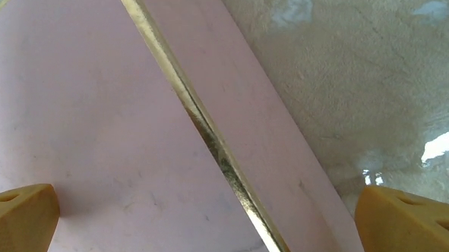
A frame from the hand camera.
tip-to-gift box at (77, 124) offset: left by 38 millimeters, then up by 24 millimeters, then forward by 5 millimeters
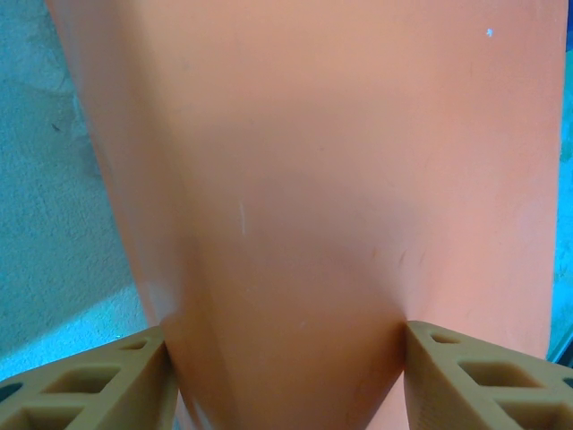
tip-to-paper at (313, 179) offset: right by 5 millimeters, then up by 49 millimeters, then back by 8 millimeters
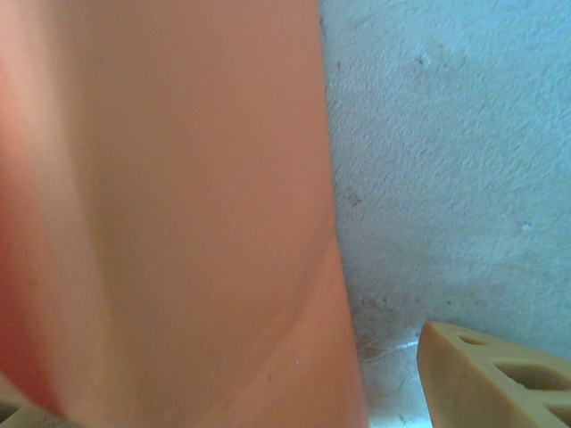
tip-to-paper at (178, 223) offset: left by 28 millimeters, then up by 28 millimeters, then forward by 12 millimeters
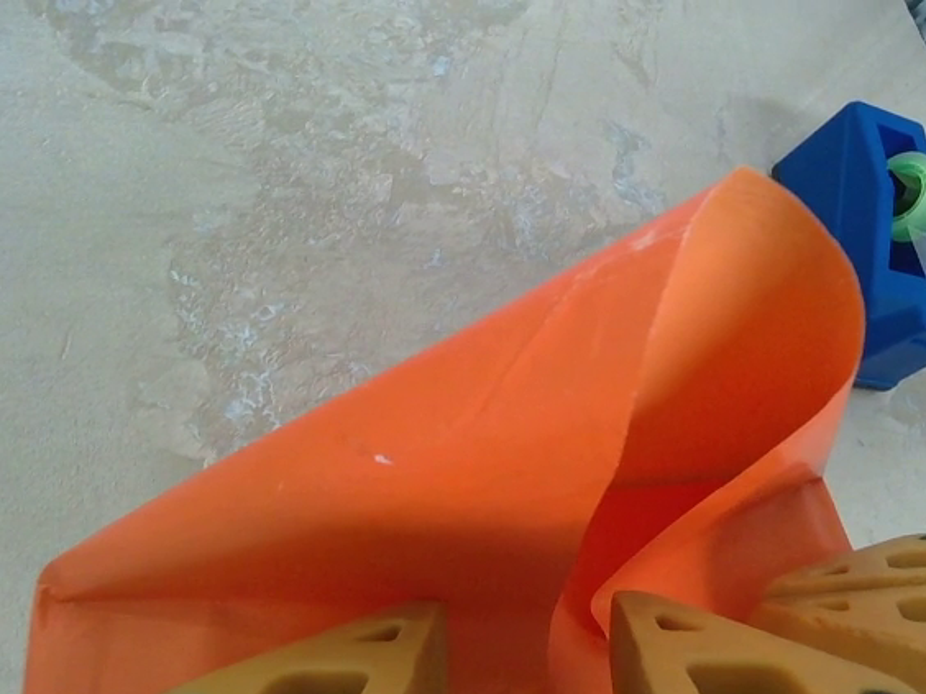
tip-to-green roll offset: right by 216 millimeters, then up by 21 millimeters, then forward by 292 millimeters
